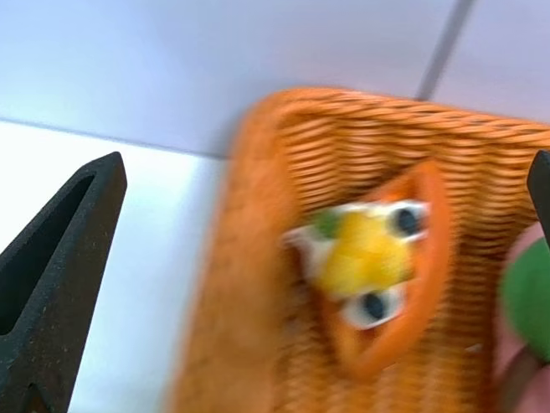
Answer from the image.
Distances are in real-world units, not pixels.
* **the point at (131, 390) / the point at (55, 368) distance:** 212 millimeters.
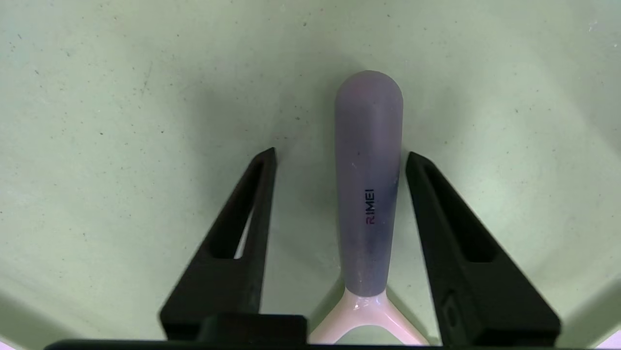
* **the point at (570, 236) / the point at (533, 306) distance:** 88 millimeters.
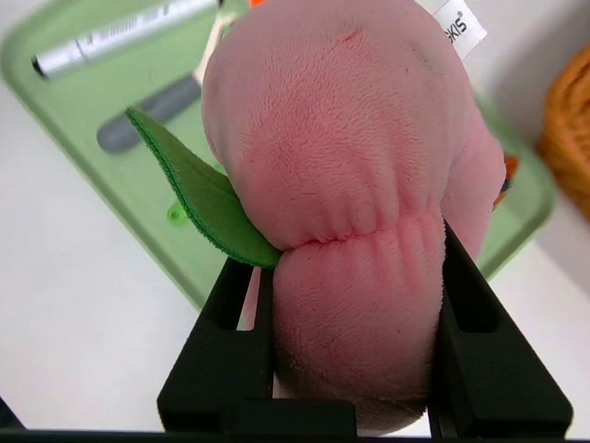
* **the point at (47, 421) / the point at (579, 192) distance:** 402 millimeters.
